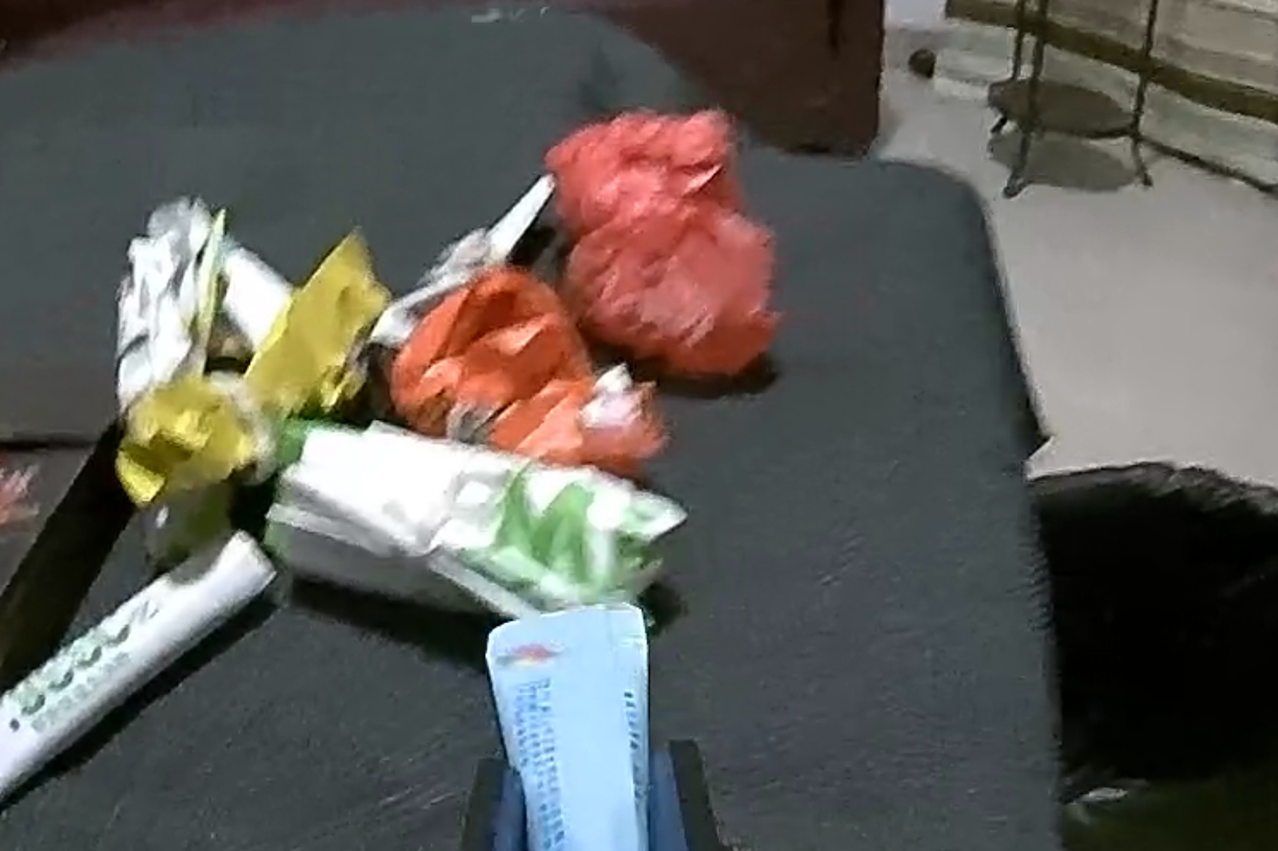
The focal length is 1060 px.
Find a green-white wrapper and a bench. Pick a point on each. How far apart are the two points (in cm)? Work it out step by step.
Green-white wrapper: pixel (476, 537), depth ≈ 16.7 cm
Bench: pixel (824, 615), depth ≈ 18.6 cm
Offset in the image plane ≈ 6.2 cm
Depth offset = 18.6 - 16.7 = 1.9 cm
Straight-line distance = √(offset in the image plane² + depth offset²) = √(6.2² + 1.9²) = 6.5 cm
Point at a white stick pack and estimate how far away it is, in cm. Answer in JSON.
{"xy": [81, 692], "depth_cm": 16.4}
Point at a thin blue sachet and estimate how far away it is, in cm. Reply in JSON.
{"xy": [575, 752], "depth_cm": 11.6}
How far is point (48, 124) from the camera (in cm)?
48.6
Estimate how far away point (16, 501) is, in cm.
18.6
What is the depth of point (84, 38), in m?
1.644
